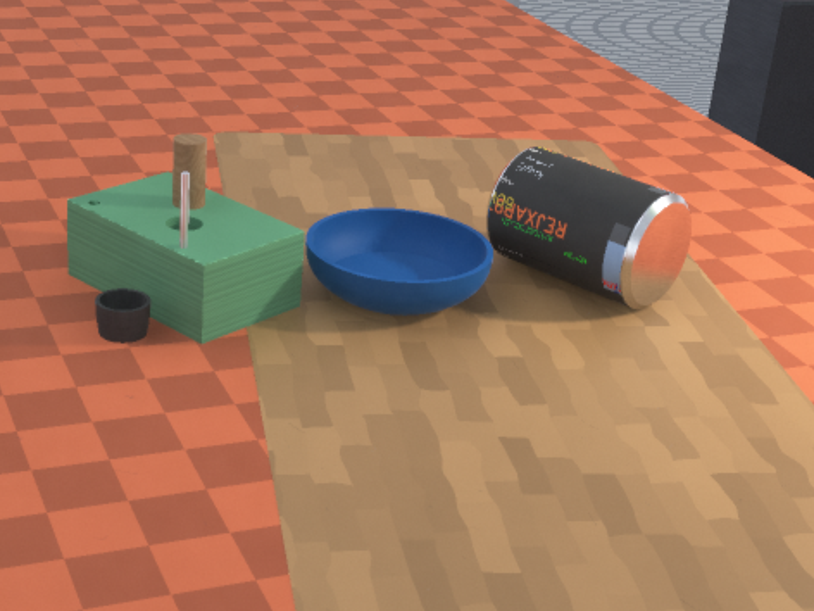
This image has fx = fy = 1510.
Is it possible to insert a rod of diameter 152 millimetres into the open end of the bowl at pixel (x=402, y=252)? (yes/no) no
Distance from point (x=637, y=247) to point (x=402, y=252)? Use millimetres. approx. 154 millimetres
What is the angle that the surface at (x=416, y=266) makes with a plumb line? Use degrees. approx. 90°
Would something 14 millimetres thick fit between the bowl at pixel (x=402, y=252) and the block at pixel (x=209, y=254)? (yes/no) no
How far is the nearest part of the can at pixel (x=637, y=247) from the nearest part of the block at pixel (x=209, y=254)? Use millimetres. approx. 135 millimetres
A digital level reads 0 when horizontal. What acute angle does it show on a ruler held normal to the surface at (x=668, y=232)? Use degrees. approx. 0°
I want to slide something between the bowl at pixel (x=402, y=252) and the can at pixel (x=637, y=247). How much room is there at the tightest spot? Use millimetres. approx. 15 millimetres
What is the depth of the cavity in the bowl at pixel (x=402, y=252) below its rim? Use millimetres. approx. 24 millimetres
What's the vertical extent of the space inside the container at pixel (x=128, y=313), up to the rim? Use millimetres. approx. 15 millimetres
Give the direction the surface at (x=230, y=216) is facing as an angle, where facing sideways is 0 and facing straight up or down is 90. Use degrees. approx. 90°
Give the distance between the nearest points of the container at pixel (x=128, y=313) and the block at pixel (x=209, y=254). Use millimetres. approx. 9 millimetres
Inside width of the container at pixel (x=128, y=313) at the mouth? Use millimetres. approx. 26 millimetres
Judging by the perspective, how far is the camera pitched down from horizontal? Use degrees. approx. 25°
